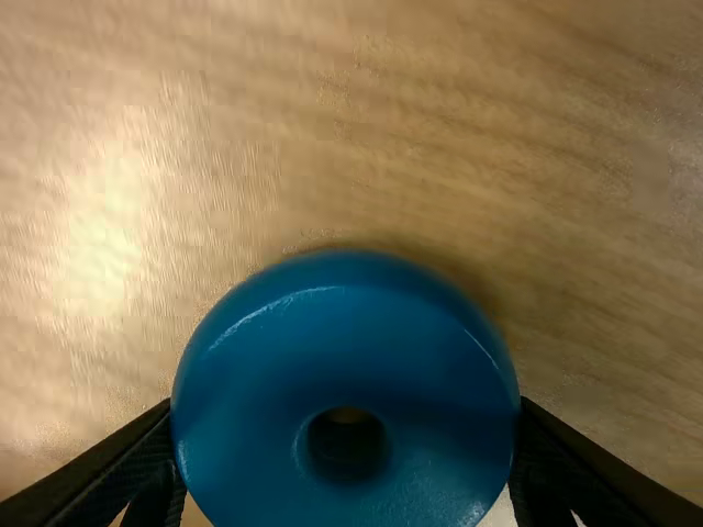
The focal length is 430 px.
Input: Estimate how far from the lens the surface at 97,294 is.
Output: About 0.091 metres from the camera.
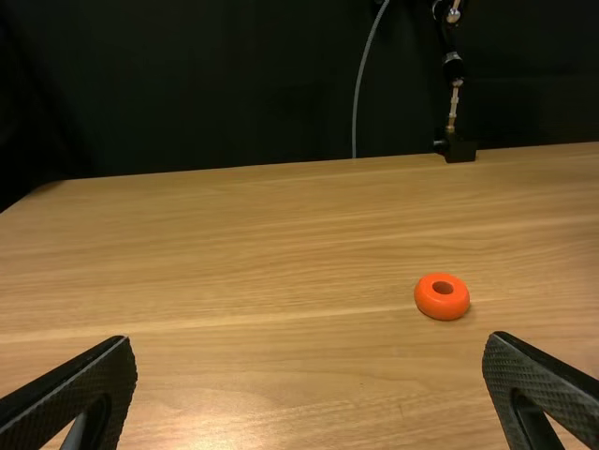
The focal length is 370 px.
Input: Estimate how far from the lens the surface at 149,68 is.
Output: About 0.614 metres from the camera.
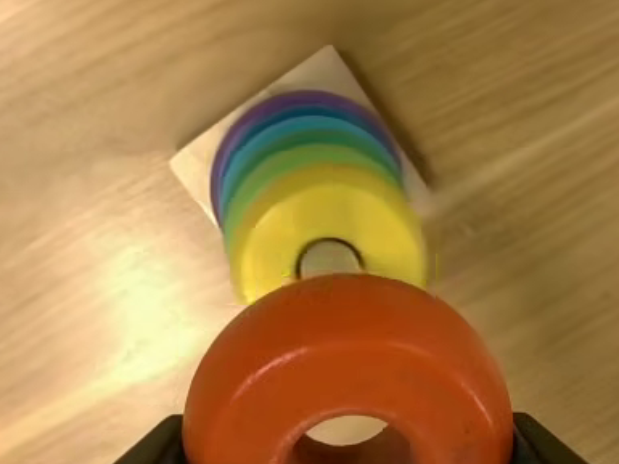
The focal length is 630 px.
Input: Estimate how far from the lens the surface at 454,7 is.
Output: About 0.273 metres from the camera.
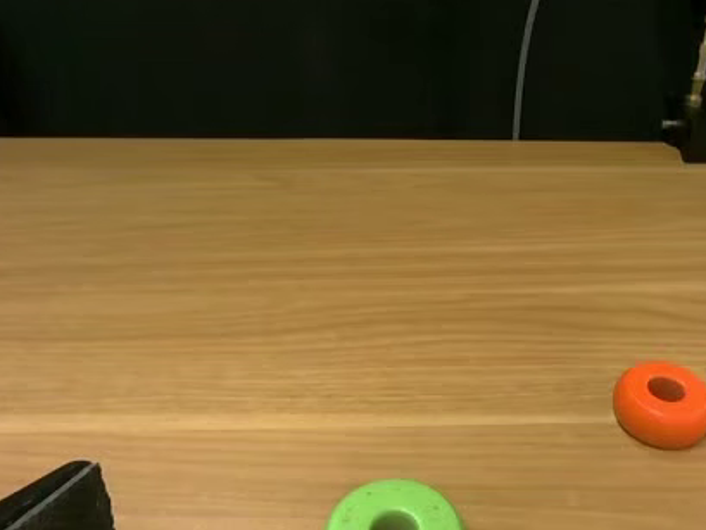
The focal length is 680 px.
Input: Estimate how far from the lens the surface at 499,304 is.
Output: About 0.385 metres from the camera.
